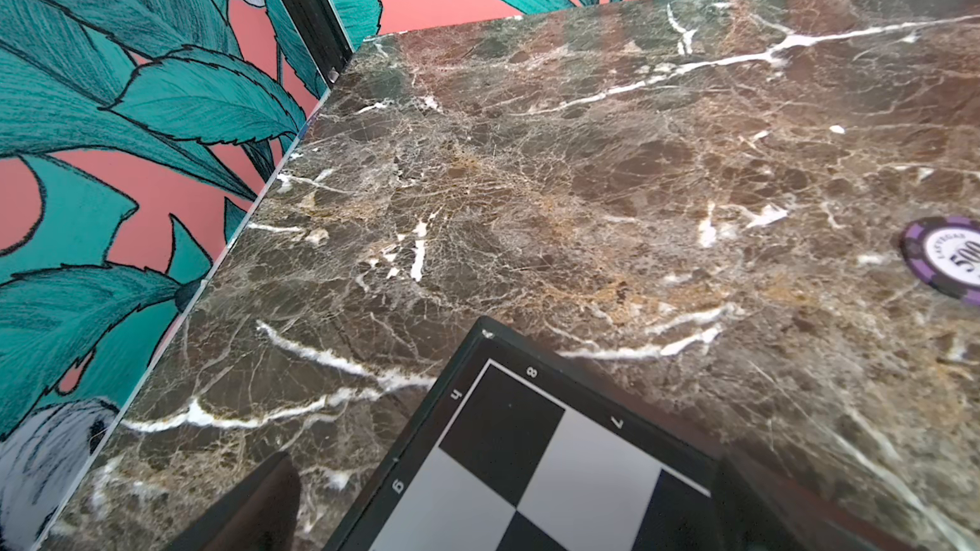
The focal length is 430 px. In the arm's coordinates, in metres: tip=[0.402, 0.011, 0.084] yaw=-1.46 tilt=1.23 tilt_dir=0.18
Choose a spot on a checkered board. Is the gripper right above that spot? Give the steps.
Checkered board: at (516, 495)
Going straight down, the gripper lands at: (529, 516)
Offset right in the image ≈ -0.004 m
Offset up in the image ≈ 0.006 m
Image right, in the arm's axes = (cos(yaw), sin(yaw)) = (cos(-1.46), sin(-1.46)) = (0.111, -0.994)
Image up, in the arm's axes = (-sin(yaw), cos(yaw)) = (0.994, 0.111)
Move = offset right * image right + offset up * image up = -0.004 * (0.111, -0.994) + 0.006 * (0.994, 0.111) = (0.006, 0.005) m
New position = tip + move = (0.402, 0.011) + (0.006, 0.005) = (0.408, 0.016) m
Length of the move = sqrt(0.006^2 + 0.005^2) = 0.008 m
Lined up (within 0.02 m)? 0.008 < 0.02, so yes
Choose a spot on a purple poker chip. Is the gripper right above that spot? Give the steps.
Purple poker chip: at (969, 262)
Going straight down, the gripper lands at: (529, 516)
Offset right in the image ≈ 0.178 m
Offset up in the image ≈ 0.077 m
Image right, in the arm's axes = (cos(yaw), sin(yaw)) = (cos(-1.46), sin(-1.46)) = (0.111, -0.994)
Image up, in the arm's axes = (-sin(yaw), cos(yaw)) = (0.994, 0.111)
Move = offset right * image right + offset up * image up = 0.178 * (0.111, -0.994) + 0.077 * (0.994, 0.111) = (0.096, -0.168) m
New position = tip + move = (0.402, 0.011) + (0.096, -0.168) = (0.498, -0.157) m
Length of the move = sqrt(0.096^2 + (-0.168)^2) = 0.193 m
Lined up (within 0.02 m)? 0.193 >= 0.02, so no
